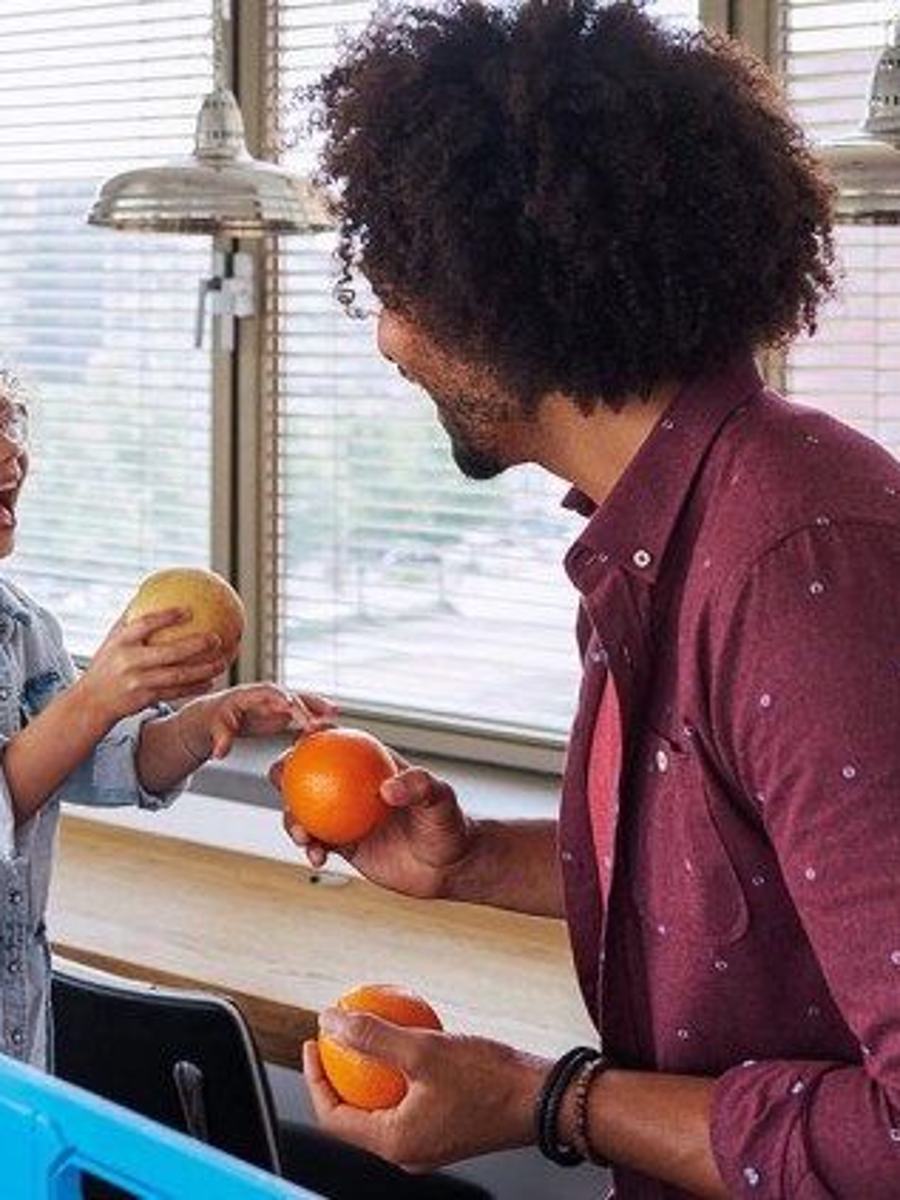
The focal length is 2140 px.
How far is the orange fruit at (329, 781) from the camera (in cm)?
166.6
